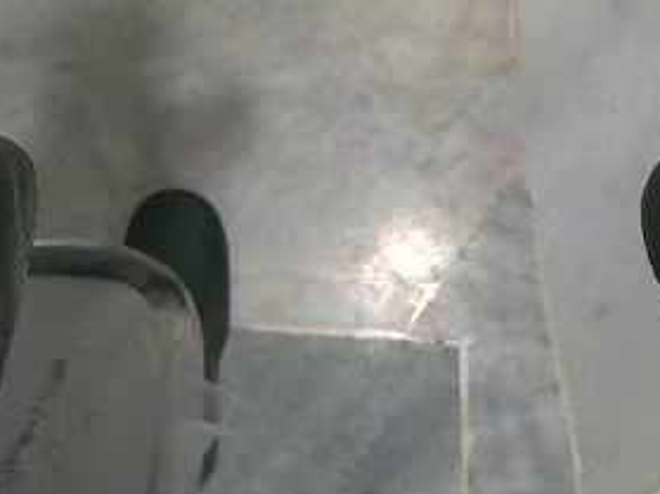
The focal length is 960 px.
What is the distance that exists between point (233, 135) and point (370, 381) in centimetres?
18.4

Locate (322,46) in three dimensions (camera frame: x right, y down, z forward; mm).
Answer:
(-5, -133, 629)

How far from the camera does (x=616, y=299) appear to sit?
64.8 cm

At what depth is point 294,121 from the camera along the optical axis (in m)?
0.632

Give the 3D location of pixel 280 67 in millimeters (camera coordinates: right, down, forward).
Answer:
(-33, -119, 629)

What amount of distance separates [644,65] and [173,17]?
0.314 metres

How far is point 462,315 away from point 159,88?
0.249m

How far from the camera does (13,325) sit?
0.098 metres

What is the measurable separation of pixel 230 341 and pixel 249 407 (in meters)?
0.044

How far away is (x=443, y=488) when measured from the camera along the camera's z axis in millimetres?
650

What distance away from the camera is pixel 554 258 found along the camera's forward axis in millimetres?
645

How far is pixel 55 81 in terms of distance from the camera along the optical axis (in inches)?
24.54

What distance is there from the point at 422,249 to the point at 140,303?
40.7 cm

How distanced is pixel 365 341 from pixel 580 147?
0.191 m

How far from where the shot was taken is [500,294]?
64.4 cm

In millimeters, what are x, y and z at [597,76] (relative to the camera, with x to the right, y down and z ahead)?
(177, -113, 639)

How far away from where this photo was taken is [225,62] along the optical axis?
2.056 ft

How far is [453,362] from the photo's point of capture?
2.118 ft
